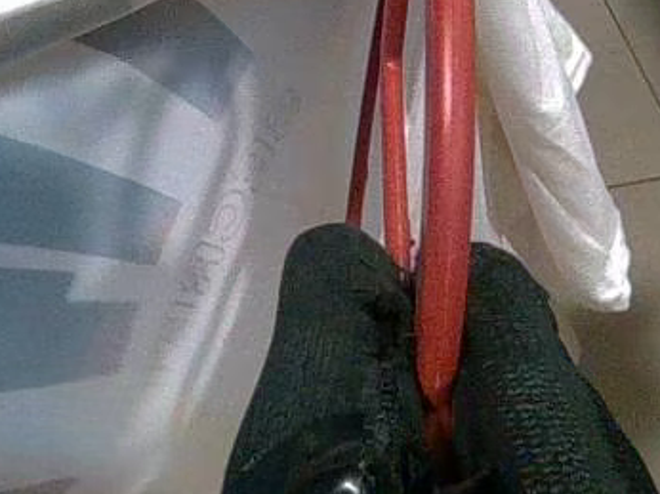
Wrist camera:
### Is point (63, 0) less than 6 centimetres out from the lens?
no

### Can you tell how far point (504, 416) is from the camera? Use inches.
2.5 inches

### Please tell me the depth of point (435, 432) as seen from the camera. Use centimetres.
6.9 centimetres

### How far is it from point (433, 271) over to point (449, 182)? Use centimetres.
0.8 centimetres

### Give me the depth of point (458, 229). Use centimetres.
6.8 centimetres

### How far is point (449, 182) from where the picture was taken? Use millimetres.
68 millimetres

